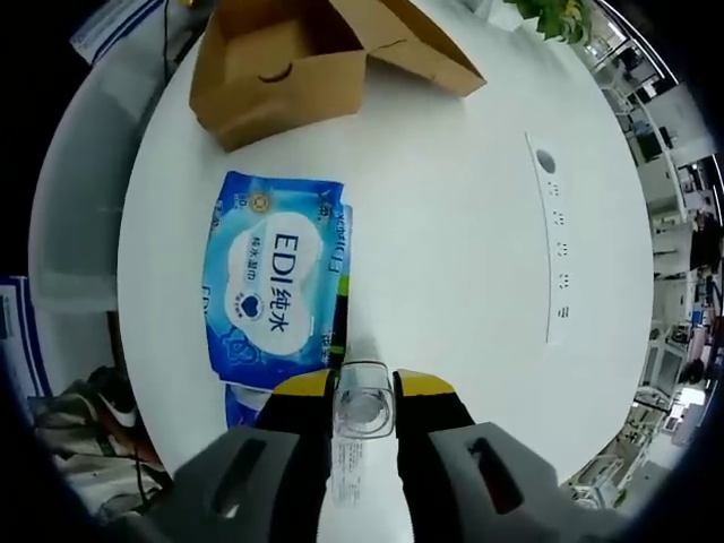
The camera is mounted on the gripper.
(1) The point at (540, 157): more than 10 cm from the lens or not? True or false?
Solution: true
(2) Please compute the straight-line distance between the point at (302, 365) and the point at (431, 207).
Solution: 18.3 cm
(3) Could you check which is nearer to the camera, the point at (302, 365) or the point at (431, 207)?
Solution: the point at (302, 365)
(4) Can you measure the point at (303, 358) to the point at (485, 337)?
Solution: 18.0 cm
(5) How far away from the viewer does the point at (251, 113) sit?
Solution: 16.5 cm
